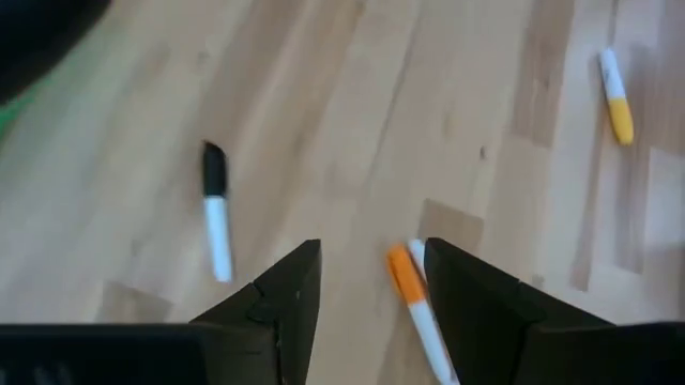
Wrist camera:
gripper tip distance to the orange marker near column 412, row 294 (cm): 12
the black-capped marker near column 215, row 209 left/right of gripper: left
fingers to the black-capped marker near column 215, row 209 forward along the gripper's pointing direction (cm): 10
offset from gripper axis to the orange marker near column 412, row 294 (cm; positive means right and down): [3, 8]
